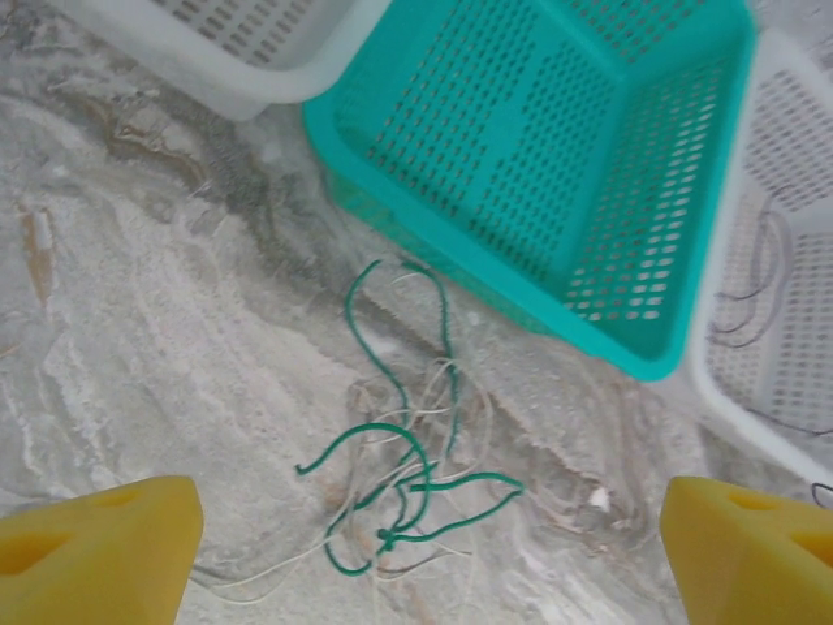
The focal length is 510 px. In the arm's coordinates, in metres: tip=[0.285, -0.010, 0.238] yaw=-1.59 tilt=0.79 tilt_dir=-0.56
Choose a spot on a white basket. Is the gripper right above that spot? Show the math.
White basket: pixel (201, 48)
Where the gripper would land: (246, 448)
Offset right in the picture ≈ -0.045 m
Offset up in the picture ≈ 0.163 m
Picture right, in the arm's axes = (cos(yaw), sin(yaw)) = (cos(-1.59), sin(-1.59)) = (-0.019, -1.000)
Picture up, in the arm's axes = (-sin(yaw), cos(yaw)) = (1.000, -0.019)
Move = offset right × picture right + offset up × picture up = -0.045 × (-0.019, -1.000) + 0.163 × (1.000, -0.019) = (0.164, 0.042) m
New position = tip + move = (0.285, -0.010) + (0.164, 0.042) = (0.449, 0.032) m
Length of the move = √(0.164² + 0.042²) = 0.169 m
Lined up (within 0.02 m)? 0.169 ≥ 0.02, so no
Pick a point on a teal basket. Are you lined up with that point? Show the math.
Teal basket: pixel (536, 143)
Where the gripper would land: (246, 448)
Offset right in the picture ≈ 0.211 m
Offset up in the picture ≈ 0.240 m
Picture right, in the arm's axes = (cos(yaw), sin(yaw)) = (cos(-1.59), sin(-1.59)) = (-0.019, -1.000)
Picture up, in the arm's axes = (-sin(yaw), cos(yaw)) = (1.000, -0.019)
Move = offset right × picture right + offset up × picture up = 0.211 × (-0.019, -1.000) + 0.240 × (1.000, -0.019) = (0.236, -0.216) m
New position = tip + move = (0.285, -0.010) + (0.236, -0.216) = (0.521, -0.226) m
Length of the move = √(0.236² + (-0.216)²) = 0.320 m
Lined up (within 0.02 m)? 0.320 ≥ 0.02, so no
